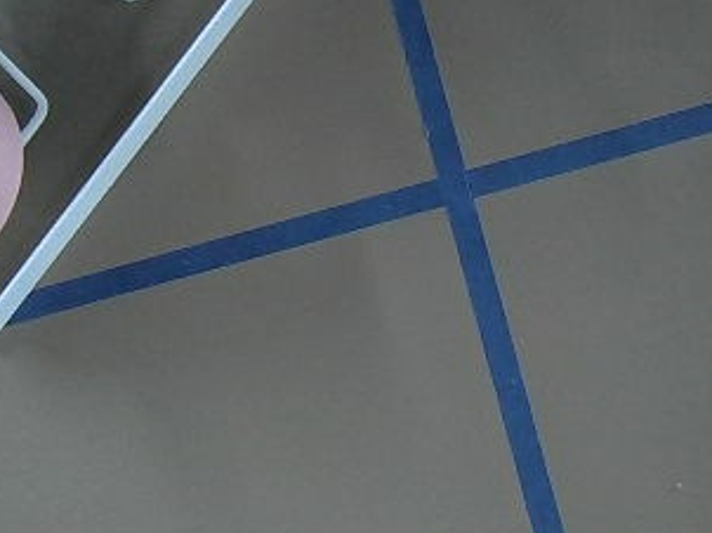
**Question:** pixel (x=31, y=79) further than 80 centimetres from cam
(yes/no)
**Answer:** No

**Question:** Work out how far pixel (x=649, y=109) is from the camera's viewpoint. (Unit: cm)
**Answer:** Estimated at 37.0 centimetres.

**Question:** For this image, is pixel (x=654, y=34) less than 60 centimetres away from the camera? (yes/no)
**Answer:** Yes

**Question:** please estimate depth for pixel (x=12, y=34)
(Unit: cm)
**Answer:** It's about 40.0 centimetres away.

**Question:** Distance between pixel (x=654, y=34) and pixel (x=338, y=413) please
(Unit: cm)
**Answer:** approx 16.6 centimetres

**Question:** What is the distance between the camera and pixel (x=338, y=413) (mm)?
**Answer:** Somewhere near 365 millimetres.

